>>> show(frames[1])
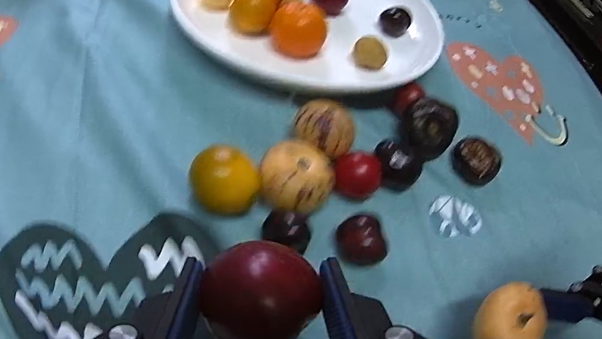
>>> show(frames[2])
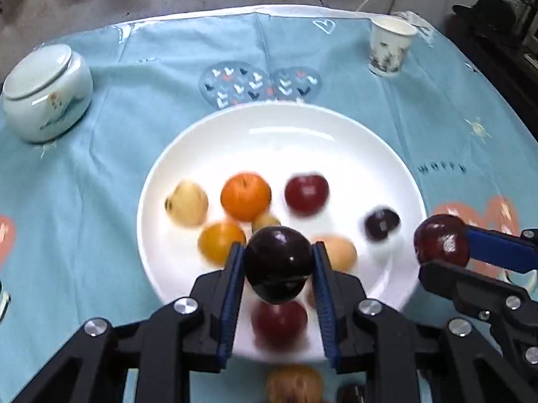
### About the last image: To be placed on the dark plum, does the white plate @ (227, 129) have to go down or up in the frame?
down

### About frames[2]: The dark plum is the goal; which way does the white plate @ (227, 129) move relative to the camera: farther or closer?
closer

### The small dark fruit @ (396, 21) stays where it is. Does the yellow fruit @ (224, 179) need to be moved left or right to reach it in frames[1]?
right

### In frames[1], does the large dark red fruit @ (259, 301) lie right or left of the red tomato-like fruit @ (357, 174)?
left

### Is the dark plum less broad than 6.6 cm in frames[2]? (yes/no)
Yes

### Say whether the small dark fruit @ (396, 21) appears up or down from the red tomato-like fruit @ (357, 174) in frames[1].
up

